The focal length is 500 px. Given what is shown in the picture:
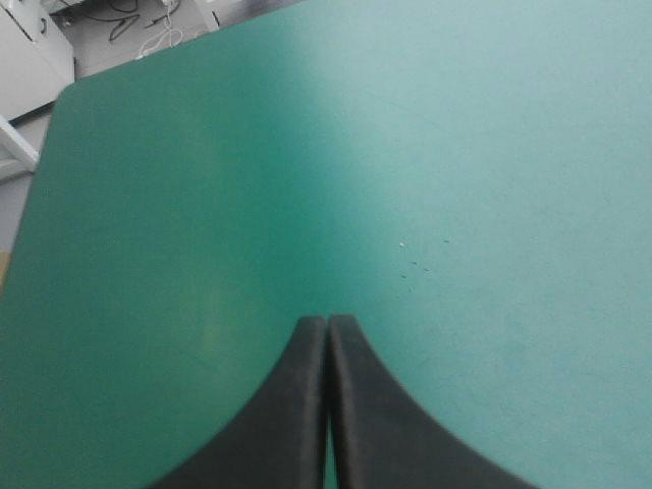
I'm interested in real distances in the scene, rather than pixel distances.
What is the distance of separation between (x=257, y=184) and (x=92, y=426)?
0.233 m

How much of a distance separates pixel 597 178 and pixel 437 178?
11.5cm

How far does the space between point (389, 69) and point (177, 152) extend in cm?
23.6

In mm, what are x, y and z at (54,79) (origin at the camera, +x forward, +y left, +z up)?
(2156, 1133, 594)

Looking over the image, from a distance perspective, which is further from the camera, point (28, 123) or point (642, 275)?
point (28, 123)

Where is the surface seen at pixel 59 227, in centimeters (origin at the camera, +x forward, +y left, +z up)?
(51.1, 26.3, -0.8)

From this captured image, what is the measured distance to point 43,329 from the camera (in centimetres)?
43.5

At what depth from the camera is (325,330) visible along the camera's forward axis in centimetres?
10.6

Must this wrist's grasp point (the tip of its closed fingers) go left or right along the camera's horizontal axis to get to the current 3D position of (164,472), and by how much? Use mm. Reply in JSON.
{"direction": "left", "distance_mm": 104}

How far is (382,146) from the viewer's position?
0.453 meters

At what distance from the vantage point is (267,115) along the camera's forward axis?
0.525 m

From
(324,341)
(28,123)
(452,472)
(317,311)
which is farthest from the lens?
(28,123)

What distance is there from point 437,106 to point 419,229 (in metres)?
0.138

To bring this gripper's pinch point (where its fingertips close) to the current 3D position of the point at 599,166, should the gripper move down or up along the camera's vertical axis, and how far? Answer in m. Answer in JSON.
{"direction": "up", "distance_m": 0.071}

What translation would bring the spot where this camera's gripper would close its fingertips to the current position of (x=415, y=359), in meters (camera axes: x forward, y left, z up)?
(0.210, -0.059, -0.059)

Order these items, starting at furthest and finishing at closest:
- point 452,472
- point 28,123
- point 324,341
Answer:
point 28,123
point 324,341
point 452,472

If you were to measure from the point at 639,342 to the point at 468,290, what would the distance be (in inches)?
3.99

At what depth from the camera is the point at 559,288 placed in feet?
1.088

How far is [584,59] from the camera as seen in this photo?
0.447m

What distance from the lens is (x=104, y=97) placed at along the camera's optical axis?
25.14 inches

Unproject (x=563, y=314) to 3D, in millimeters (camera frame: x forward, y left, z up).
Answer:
(321, -153, -60)

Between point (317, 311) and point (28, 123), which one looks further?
point (28, 123)

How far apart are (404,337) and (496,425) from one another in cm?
7.6

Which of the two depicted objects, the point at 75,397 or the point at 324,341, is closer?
the point at 324,341

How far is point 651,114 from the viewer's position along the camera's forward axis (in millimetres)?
392

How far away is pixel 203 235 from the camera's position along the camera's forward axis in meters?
0.449

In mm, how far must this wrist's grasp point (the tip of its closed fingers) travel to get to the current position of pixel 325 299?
256
